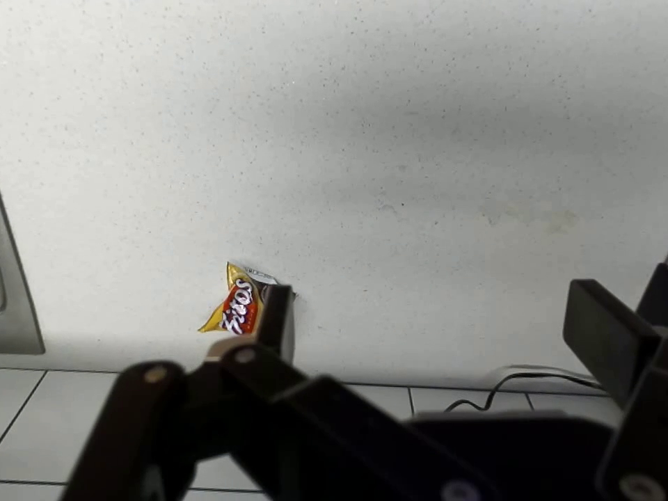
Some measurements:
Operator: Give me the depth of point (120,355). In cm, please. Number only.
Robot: 83.2
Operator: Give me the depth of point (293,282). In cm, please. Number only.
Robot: 75.8
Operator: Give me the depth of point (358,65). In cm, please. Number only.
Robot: 59.3
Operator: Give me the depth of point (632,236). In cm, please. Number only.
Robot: 71.8
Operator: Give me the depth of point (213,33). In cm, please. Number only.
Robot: 57.5
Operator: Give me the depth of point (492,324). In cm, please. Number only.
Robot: 80.1
